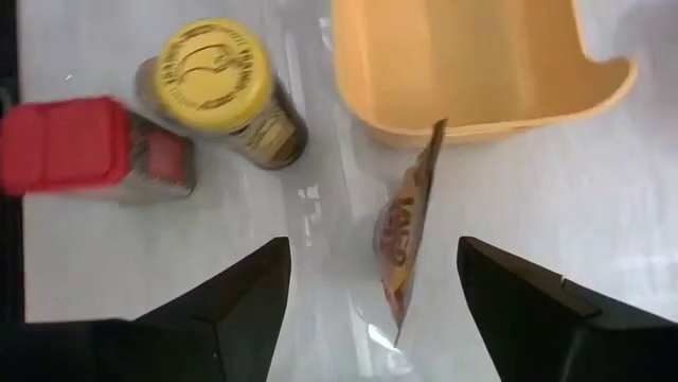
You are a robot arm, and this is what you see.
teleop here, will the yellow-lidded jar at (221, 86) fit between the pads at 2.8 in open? Yes.
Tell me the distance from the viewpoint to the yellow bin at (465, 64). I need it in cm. 24.4 cm.
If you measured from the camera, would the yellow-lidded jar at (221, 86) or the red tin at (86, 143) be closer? The yellow-lidded jar.
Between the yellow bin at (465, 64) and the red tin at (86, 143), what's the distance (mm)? 238 mm.
